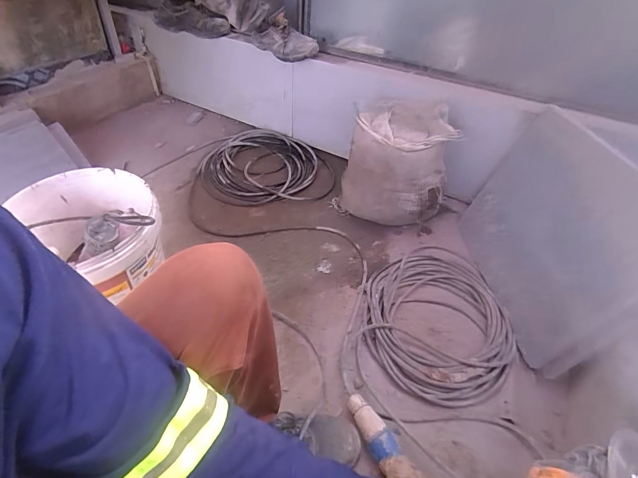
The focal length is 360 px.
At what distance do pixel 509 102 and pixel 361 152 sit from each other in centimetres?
42.2

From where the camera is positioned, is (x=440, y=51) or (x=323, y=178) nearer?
(x=440, y=51)

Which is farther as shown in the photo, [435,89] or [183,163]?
[183,163]

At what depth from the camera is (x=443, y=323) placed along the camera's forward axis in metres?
0.930

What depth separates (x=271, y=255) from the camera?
40.82 inches

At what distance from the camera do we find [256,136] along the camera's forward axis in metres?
1.432

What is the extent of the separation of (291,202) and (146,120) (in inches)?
35.55

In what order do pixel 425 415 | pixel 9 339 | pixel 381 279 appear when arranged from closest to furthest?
pixel 9 339, pixel 425 415, pixel 381 279

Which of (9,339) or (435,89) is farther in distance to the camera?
(435,89)

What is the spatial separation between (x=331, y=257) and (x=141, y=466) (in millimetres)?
807

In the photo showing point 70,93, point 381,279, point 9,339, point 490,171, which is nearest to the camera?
point 9,339

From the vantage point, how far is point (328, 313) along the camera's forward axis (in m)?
0.918

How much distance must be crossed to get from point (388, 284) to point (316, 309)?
0.683 feet

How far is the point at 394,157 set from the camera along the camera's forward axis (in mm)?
1012

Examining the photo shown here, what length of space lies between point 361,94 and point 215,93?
2.337ft

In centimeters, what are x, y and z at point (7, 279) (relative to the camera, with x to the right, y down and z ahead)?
(-18.3, 2.4, 19.7)

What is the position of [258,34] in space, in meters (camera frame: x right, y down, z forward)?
(-0.212, -0.718, 1.195)

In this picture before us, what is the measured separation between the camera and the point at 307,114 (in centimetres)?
137.8

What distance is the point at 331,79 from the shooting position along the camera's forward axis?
1.204m

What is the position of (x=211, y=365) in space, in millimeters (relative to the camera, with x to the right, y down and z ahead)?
(-108, 126, 361)

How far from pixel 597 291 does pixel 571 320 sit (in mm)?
81

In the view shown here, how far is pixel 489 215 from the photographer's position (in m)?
1.043

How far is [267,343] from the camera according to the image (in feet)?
1.596
